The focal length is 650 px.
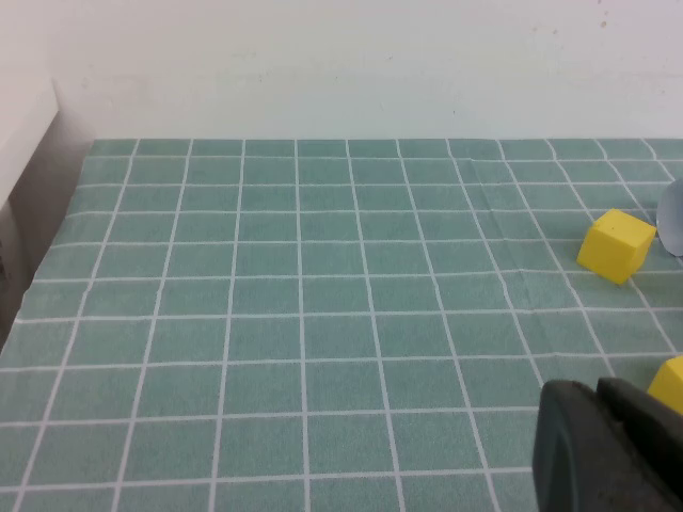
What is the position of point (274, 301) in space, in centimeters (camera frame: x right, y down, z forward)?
(-5.1, 2.7, 47.4)

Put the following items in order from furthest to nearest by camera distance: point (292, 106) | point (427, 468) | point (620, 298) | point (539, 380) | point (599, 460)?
point (292, 106) > point (620, 298) > point (539, 380) > point (427, 468) > point (599, 460)

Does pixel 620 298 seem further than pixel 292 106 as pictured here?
No

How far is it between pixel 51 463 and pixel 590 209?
1.547 feet

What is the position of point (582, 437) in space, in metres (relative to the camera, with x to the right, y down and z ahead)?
(0.033, 0.024, 0.091)

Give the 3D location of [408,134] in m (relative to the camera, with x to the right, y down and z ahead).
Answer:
(0.067, -0.136, 0.680)

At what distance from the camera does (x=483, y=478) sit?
36.6cm

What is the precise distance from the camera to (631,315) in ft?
1.567

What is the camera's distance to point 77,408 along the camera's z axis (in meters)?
0.393

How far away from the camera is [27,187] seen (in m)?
0.688

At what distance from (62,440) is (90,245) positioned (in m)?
0.186

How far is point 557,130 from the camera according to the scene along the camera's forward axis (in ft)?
2.267

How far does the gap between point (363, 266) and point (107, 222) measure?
0.217 m

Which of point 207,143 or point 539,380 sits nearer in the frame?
point 539,380

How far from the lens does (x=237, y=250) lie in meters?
0.520

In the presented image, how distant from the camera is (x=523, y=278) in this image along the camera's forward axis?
50.5cm

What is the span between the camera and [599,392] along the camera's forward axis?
0.109 metres

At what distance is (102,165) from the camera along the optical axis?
2.008 feet

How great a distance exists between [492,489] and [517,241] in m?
0.241

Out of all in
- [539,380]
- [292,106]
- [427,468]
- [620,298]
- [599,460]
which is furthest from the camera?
[292,106]

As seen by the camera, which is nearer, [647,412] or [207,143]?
[647,412]

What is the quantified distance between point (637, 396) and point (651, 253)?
1.569 ft

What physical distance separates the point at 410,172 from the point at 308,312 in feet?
0.725
